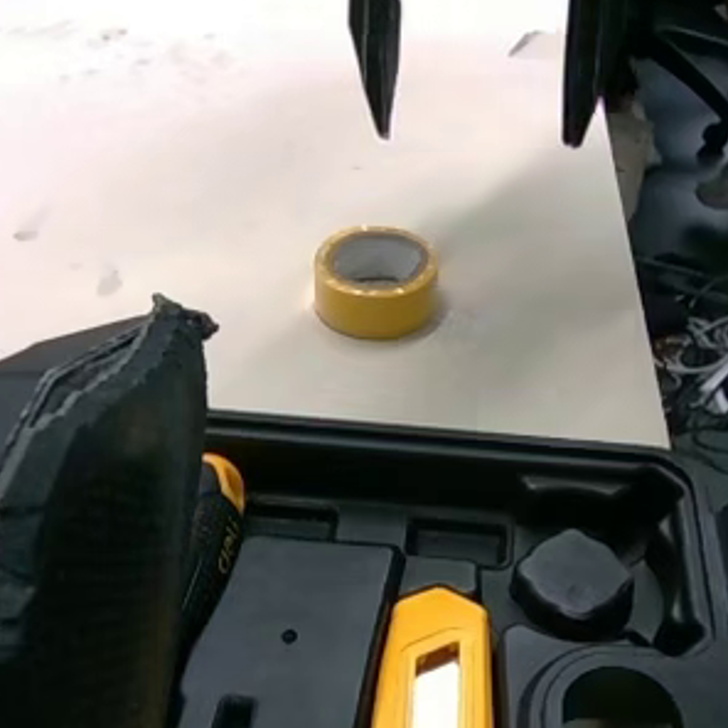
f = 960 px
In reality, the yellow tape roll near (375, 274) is 42 mm wide.
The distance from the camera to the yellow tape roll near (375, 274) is 348 mm.
